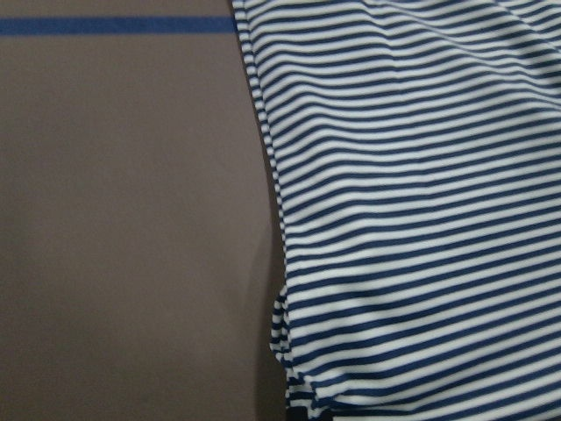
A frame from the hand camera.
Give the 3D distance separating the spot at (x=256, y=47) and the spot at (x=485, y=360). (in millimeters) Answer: Roughly 194 millimeters
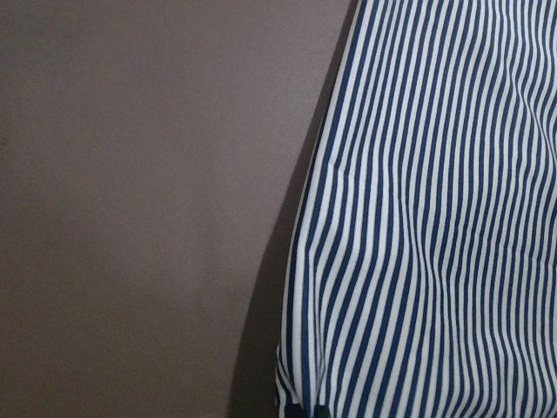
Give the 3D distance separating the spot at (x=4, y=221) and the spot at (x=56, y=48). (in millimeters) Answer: Roughly 71 millimeters
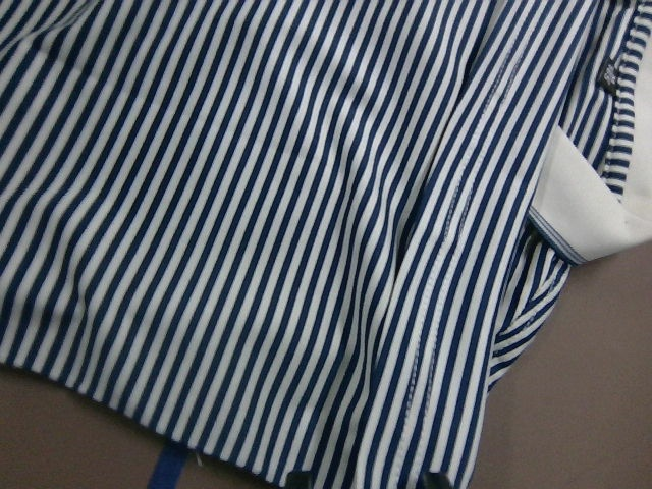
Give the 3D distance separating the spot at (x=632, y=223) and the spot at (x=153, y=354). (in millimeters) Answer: Roughly 215 millimeters
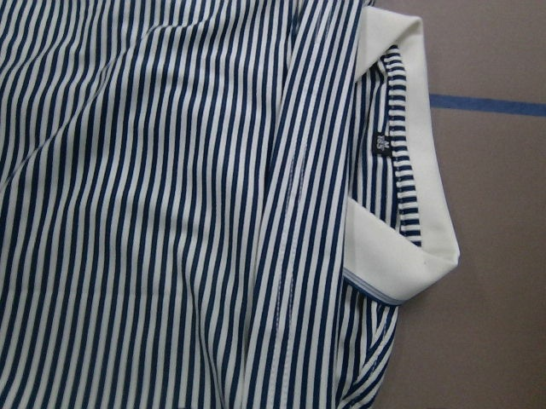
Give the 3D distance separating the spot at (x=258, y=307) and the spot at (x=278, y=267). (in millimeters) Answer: Roughly 23 millimeters
